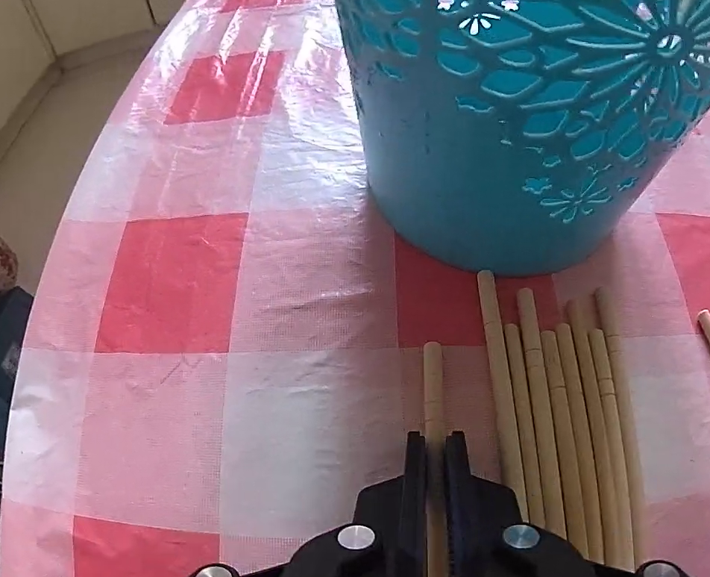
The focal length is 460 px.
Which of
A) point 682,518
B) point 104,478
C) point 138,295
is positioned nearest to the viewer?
point 682,518

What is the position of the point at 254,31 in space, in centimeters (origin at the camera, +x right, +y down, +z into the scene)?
(-6.9, -16.4, 25.8)

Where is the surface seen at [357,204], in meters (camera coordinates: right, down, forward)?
(0.001, -0.034, 0.183)

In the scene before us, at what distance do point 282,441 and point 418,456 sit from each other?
0.162ft

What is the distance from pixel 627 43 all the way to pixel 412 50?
0.153 ft

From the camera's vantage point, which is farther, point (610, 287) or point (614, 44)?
point (610, 287)

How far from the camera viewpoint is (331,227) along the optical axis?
0.179m

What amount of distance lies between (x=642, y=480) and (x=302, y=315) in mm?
129

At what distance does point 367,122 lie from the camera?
136 mm

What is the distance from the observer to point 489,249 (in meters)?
0.146

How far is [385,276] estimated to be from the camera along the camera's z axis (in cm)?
16.6

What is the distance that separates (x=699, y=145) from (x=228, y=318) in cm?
24.4

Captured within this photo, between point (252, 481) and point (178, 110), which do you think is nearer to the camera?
point (252, 481)

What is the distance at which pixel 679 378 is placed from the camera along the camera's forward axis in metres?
0.132

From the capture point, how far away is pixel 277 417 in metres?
0.145

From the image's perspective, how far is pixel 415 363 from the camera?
0.149 m

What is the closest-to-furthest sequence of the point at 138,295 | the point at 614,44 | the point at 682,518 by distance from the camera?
the point at 614,44 < the point at 682,518 < the point at 138,295

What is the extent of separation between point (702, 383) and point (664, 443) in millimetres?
30

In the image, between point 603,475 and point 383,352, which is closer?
point 603,475

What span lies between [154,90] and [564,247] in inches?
9.09

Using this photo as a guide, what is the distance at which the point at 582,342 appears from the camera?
0.139m

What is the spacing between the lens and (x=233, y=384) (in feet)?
0.497

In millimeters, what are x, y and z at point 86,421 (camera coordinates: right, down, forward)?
(-102, 45, 144)
